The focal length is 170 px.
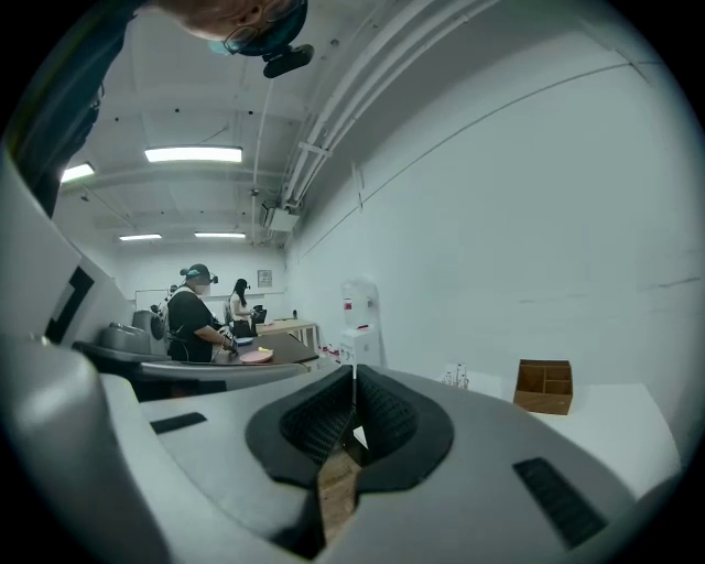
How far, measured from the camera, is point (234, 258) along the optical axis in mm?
4219

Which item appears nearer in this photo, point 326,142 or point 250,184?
point 326,142

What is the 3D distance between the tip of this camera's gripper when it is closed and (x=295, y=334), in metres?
4.580

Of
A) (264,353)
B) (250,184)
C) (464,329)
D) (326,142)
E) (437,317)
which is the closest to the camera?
(464,329)

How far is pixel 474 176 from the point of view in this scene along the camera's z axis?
0.749 meters

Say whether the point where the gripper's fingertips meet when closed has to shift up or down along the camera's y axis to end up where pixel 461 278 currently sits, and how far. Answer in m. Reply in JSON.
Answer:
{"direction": "up", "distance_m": 0.076}

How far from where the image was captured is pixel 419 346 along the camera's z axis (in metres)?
1.136

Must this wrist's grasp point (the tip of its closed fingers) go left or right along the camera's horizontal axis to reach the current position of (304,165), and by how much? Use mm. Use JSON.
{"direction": "left", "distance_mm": 659}

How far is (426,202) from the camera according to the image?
41.04 inches

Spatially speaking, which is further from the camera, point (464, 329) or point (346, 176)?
point (346, 176)

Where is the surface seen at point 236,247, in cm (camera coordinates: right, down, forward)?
(-349.2, -102.7, 426.2)

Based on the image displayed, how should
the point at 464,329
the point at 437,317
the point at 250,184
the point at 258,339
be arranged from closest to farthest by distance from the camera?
1. the point at 464,329
2. the point at 437,317
3. the point at 258,339
4. the point at 250,184

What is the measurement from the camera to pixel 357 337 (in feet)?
4.433

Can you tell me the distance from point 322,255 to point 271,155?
187.0cm

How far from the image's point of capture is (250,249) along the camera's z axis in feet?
14.722

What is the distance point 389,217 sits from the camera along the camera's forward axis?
1354 millimetres

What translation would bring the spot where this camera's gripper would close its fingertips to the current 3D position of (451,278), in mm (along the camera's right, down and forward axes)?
(599, -77, 830)

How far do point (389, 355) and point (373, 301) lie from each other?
1.677 feet

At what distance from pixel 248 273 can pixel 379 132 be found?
4.736 meters

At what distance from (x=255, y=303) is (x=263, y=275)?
0.862 m

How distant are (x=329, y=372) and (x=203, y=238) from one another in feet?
18.895

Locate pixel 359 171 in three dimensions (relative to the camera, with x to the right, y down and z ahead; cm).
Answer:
(5.7, -124.9, 167.3)

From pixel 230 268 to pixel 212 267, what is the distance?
21.63 inches

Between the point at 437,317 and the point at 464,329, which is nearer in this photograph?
the point at 464,329

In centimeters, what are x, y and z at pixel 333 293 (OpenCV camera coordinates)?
(-29.5, 16.0, 227.7)

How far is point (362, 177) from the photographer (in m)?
1.630

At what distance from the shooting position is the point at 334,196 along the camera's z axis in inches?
85.81
